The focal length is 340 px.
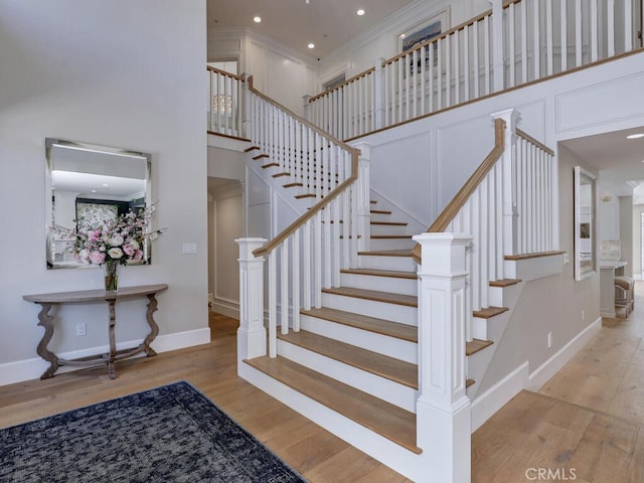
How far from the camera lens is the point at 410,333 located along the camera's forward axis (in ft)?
7.25

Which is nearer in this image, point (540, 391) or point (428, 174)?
point (540, 391)

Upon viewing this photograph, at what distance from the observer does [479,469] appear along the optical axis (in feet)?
5.55

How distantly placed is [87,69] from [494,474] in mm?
4339

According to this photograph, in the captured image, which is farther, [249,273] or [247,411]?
[249,273]

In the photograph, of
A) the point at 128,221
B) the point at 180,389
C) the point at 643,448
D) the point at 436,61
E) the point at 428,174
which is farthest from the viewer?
the point at 436,61

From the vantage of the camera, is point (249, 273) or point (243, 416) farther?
point (249, 273)

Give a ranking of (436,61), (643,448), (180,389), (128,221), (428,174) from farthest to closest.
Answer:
(436,61) > (428,174) > (128,221) > (180,389) > (643,448)

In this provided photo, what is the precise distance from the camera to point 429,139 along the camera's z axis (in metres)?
4.22

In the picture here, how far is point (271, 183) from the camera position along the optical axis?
4.43m

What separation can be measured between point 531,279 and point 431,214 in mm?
1739

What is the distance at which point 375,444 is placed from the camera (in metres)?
1.78

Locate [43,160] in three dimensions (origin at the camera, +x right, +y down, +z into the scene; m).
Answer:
(-2.42, -0.70, 2.94)

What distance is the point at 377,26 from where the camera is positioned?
6.16 meters

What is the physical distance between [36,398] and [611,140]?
5.32m

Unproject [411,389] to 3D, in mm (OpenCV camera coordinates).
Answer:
(498, 830, 1889)

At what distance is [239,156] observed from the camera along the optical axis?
4844mm

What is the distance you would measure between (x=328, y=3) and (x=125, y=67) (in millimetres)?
3733

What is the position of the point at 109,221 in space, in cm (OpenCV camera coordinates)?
(-199, -18, 315)

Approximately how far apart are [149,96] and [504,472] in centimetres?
419

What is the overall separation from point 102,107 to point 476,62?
3888 mm

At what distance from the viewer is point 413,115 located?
15.4 ft

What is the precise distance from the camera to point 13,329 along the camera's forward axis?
9.24 ft
